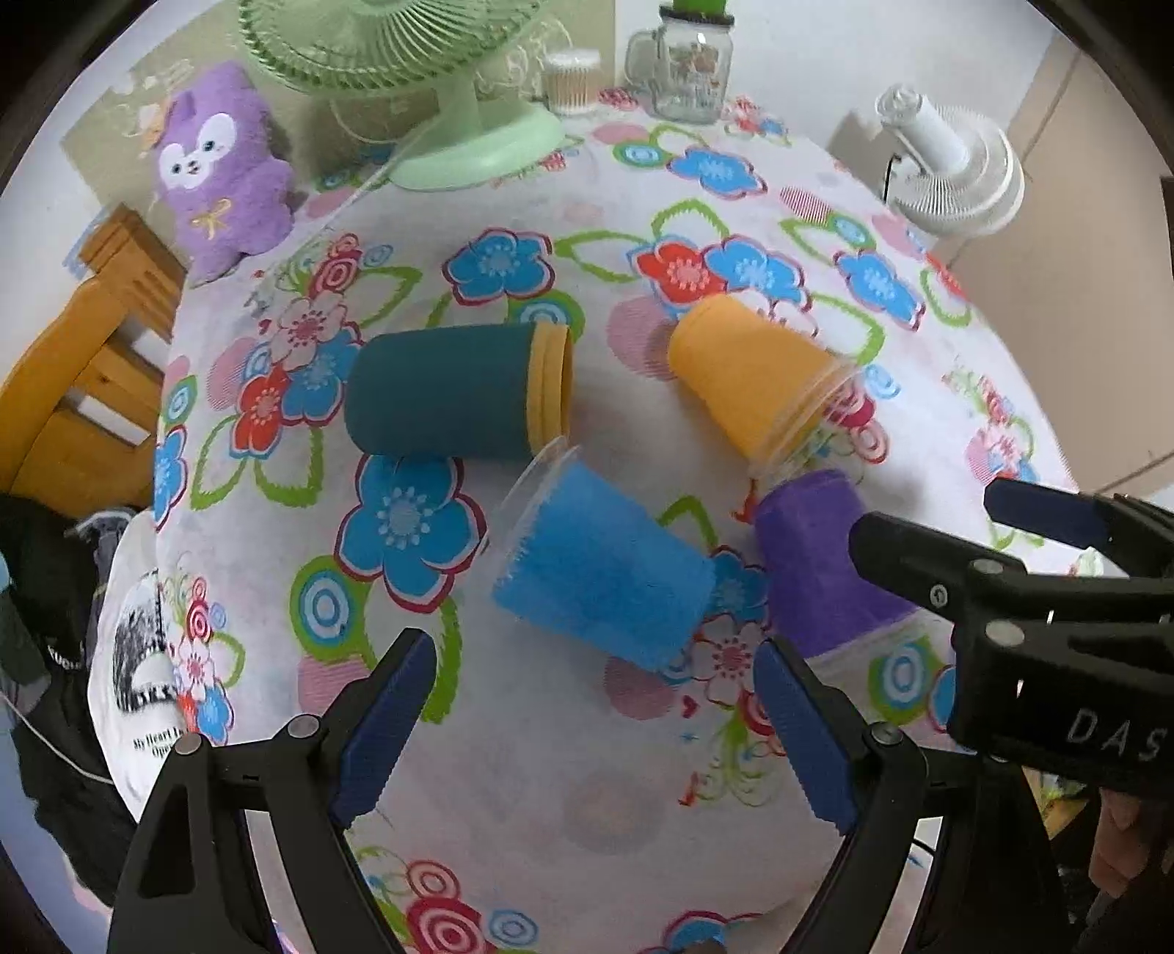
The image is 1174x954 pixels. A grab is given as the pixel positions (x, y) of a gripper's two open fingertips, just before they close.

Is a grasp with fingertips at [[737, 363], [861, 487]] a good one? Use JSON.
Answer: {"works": false, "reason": "slips"}

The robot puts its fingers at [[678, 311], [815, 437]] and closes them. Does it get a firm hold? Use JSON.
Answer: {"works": true}

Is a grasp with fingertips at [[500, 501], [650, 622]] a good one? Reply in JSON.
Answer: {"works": false, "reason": "slips"}

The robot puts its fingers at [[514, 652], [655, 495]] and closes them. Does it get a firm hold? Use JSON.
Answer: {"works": true}

